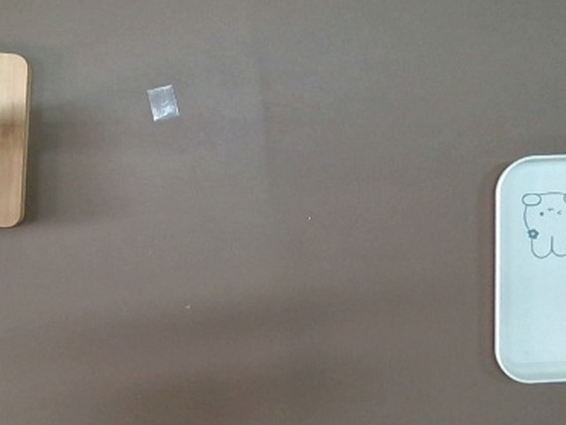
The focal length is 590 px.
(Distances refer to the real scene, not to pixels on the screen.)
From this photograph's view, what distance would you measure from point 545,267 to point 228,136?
330mm

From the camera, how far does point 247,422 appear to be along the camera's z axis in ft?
1.863

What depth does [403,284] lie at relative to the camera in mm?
581

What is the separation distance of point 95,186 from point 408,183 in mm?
297

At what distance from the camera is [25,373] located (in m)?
0.542

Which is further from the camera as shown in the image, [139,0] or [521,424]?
[521,424]

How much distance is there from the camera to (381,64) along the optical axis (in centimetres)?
57.2

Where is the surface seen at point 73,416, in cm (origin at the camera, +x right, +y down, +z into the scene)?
(-20.5, 20.0, 54.9)

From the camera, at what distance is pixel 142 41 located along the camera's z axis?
546 millimetres

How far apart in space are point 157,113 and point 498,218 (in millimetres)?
338

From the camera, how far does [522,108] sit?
0.588 m

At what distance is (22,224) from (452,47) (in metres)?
0.437

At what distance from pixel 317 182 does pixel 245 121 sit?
0.088 meters

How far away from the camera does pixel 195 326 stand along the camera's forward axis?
0.559 metres

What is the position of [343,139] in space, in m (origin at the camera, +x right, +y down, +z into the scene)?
(0.055, -0.068, 0.570)

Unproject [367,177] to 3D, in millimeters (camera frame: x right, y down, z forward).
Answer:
(78, -32, 574)

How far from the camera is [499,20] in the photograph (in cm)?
58.2

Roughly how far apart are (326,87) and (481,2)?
0.535 ft

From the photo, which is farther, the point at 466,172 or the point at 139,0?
the point at 466,172

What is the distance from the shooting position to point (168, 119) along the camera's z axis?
0.551 metres
